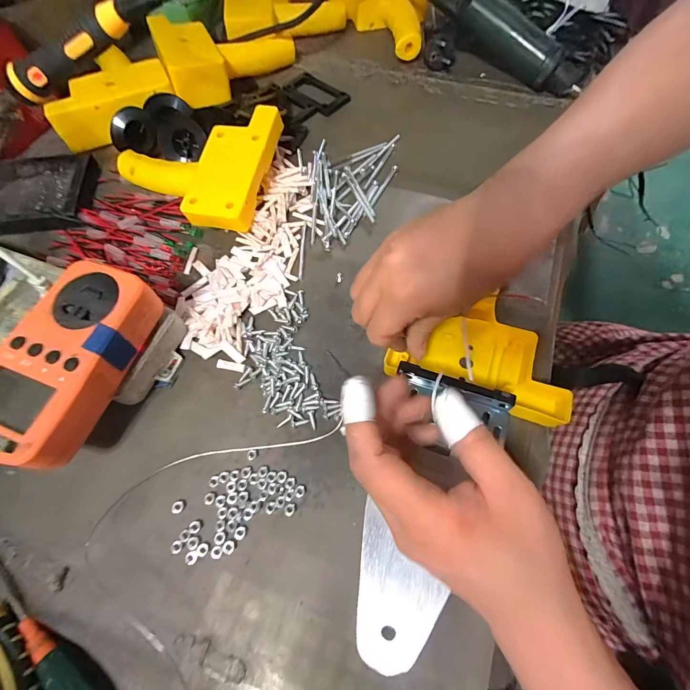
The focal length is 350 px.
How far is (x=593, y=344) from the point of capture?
14.92 inches

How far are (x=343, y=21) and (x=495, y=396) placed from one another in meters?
0.542

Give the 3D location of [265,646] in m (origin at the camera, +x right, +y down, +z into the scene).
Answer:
(-0.045, 0.171, 0.202)

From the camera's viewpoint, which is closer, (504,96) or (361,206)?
(361,206)

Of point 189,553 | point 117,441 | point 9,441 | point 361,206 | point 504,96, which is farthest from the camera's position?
point 504,96

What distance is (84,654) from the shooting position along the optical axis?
203mm

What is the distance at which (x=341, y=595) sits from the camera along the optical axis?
0.699ft

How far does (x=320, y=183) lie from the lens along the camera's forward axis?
1.149ft

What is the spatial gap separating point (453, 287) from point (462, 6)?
40.6 cm

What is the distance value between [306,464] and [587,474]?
21.7cm

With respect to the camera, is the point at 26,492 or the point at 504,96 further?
the point at 504,96

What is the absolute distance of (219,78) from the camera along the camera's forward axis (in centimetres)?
39.2

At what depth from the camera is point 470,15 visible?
0.399 meters

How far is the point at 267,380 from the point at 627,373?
0.957 feet

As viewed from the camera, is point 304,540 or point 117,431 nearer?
point 304,540

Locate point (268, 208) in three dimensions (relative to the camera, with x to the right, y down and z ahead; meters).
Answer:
(-0.074, -0.131, 0.342)

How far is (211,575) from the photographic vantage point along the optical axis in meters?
0.220

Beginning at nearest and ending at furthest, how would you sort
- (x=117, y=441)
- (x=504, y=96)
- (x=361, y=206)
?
(x=117, y=441), (x=361, y=206), (x=504, y=96)

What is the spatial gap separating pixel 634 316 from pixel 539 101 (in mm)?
1143

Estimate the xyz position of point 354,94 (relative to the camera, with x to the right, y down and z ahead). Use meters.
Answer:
(0.012, -0.300, 0.425)

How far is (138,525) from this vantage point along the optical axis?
0.232m

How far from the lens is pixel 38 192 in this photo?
0.351 meters

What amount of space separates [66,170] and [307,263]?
0.903 feet
